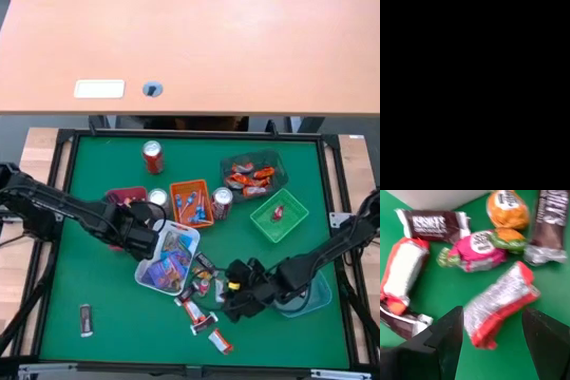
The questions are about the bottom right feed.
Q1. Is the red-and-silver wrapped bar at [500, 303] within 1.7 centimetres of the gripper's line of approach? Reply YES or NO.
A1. YES.

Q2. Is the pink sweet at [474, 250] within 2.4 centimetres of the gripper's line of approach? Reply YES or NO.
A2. NO.

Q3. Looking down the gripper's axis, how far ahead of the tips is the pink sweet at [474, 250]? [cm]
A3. 3.8 centimetres.

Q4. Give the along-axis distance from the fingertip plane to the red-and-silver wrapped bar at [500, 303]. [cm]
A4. 0.6 centimetres.

